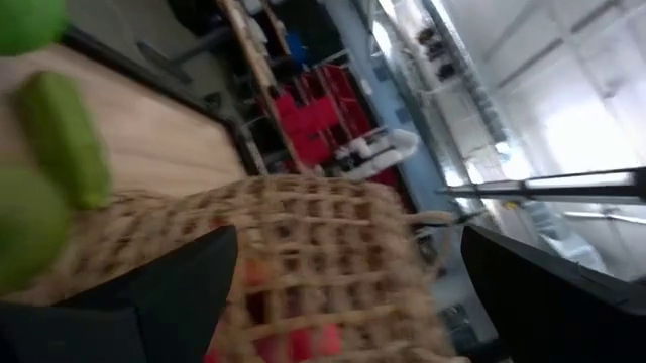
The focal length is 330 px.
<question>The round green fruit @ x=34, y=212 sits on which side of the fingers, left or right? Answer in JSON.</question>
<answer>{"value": "left"}</answer>
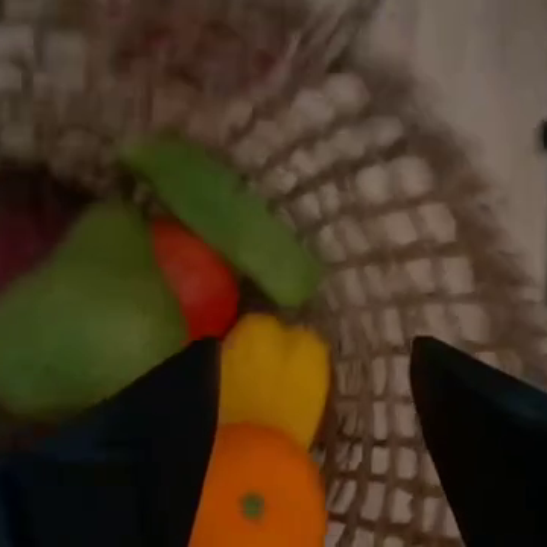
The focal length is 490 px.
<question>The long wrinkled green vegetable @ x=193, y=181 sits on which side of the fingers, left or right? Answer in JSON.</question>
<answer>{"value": "left"}</answer>
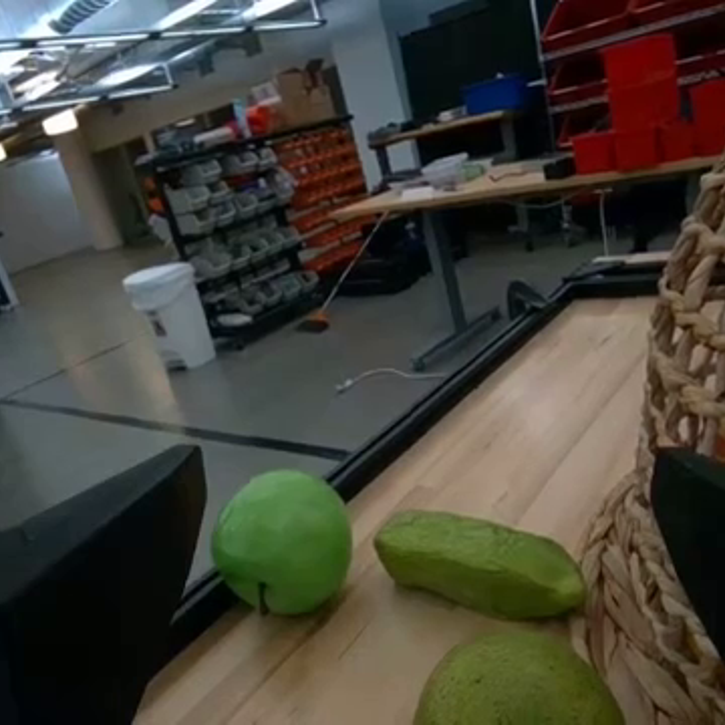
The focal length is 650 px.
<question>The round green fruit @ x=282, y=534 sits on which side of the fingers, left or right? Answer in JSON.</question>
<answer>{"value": "left"}</answer>
